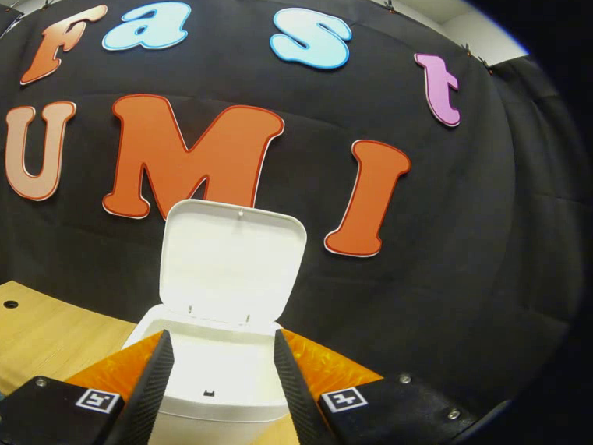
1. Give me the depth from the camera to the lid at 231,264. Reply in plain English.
In this image, the depth of the lid at 231,264 is roughly 31.7cm.
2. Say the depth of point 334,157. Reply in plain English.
Measured from the camera, point 334,157 is 48.9cm away.
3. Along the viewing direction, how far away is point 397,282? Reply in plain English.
The picture puts point 397,282 at a depth of 61.9cm.
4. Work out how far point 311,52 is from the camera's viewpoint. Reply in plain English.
The camera's distance to point 311,52 comes out to 41.9cm.
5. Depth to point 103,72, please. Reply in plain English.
In camera coordinates, point 103,72 has a depth of 32.5cm.
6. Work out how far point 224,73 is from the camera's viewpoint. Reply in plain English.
Relative to the camera, point 224,73 sits at a depth of 39.5cm.
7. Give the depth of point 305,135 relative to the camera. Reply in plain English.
The picture puts point 305,135 at a depth of 46.4cm.
